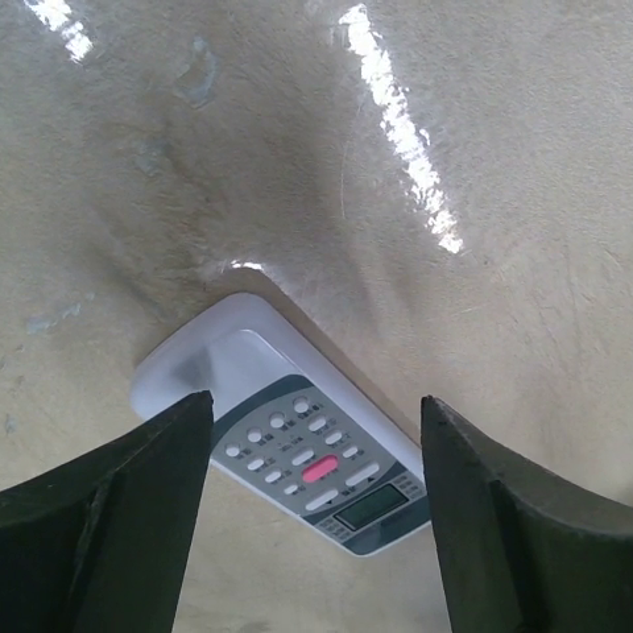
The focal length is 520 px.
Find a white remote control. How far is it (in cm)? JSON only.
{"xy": [298, 434], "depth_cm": 17.3}
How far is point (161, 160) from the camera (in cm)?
13.3
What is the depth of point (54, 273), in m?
0.145
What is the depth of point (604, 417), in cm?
22.0
